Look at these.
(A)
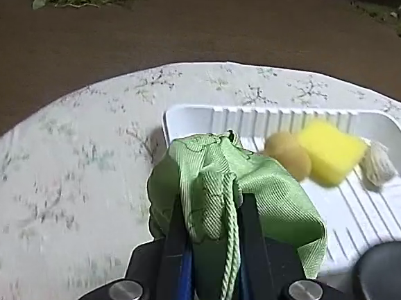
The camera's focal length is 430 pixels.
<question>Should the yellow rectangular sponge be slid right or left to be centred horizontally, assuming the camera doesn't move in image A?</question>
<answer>left</answer>
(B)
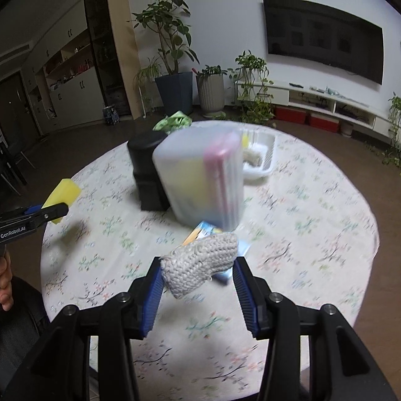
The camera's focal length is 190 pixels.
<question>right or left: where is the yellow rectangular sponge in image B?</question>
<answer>left</answer>
